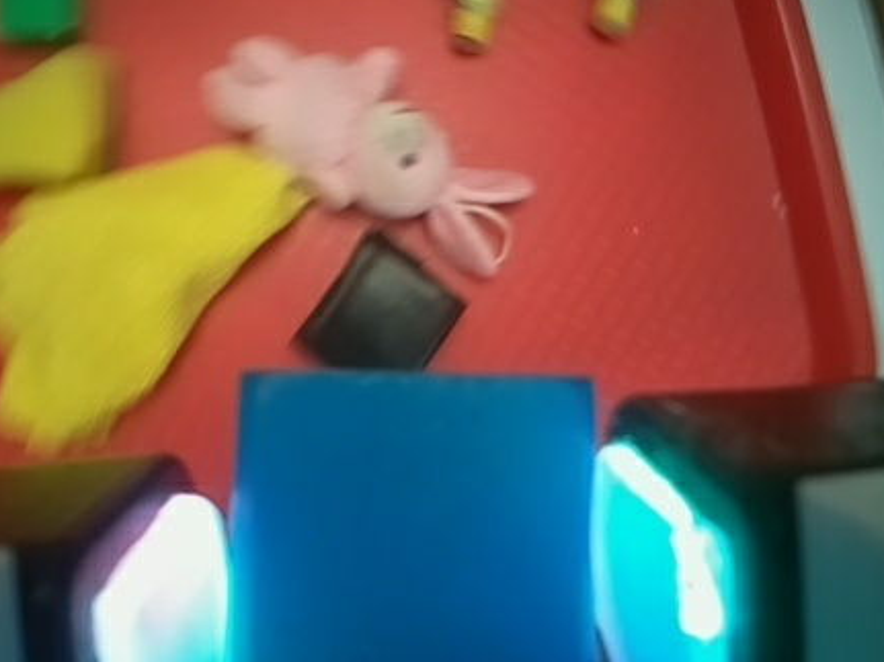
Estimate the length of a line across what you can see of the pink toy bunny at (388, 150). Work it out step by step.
Physical size ≈ 10.9 cm
Edges: (248, 41), (510, 245)
Size in the image = sqrt((510 - 248)^2 + (245 - 41)^2) = 332 px
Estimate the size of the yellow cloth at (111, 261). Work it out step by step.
Physical size ≈ 10.2 cm
Edges: (2, 375), (221, 147)
Size in the image = sqrt((221 - 2)^2 + (375 - 147)^2) = 316 px
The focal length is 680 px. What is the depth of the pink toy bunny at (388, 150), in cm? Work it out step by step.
Depth = focal length * physical size / size in the image = 680 * 10.9 / 332 = 22.3 cm
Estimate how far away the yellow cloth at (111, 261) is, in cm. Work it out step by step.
Depth = focal length * physical size / size in the image = 680 * 10.2 / 316 = 21.9 cm
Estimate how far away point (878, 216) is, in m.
0.260
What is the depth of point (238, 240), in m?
0.215
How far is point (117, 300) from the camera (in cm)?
20.7
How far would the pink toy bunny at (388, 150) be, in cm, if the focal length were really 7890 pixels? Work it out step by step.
Depth = focal length * physical size / size in the image = 7890 * 10.9 / 332 = 259.0 cm
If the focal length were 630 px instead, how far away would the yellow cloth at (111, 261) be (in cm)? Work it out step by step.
Depth = focal length * physical size / size in the image = 630 * 10.2 / 316 = 20.3 cm
